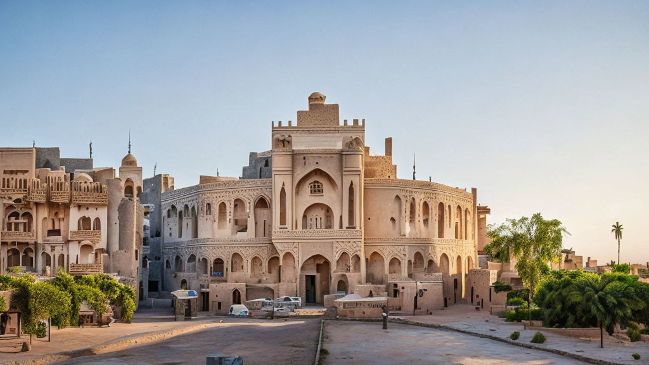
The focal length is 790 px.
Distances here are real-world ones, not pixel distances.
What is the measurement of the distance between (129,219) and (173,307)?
8.67 meters

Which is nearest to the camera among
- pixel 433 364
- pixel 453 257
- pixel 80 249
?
pixel 433 364

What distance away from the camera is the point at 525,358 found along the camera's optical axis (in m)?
38.4

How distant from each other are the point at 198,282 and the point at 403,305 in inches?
715

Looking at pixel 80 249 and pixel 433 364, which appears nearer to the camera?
pixel 433 364

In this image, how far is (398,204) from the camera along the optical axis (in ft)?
224

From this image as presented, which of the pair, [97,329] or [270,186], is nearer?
[97,329]

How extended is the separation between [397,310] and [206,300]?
51.8 ft

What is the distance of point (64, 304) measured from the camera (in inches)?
1849

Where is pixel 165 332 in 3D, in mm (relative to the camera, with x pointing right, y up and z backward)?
(-9579, -9007, -47688)

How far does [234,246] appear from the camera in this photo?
67250mm

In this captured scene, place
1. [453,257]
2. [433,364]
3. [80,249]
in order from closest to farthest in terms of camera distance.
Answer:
1. [433,364]
2. [80,249]
3. [453,257]

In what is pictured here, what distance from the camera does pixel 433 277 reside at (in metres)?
63.0

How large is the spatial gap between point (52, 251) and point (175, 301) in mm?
10707

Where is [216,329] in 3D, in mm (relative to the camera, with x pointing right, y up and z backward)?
(-6953, -9441, -51062)

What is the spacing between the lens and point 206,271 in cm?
6844

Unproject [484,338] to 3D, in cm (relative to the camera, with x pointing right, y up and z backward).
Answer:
(926, -904, -4594)

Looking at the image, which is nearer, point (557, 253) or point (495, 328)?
point (495, 328)

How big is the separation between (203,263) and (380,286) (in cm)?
1648

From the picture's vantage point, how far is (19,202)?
58.7m

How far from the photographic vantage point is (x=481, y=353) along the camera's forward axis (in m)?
40.0

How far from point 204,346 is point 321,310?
1784 centimetres

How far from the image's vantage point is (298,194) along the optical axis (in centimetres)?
6600
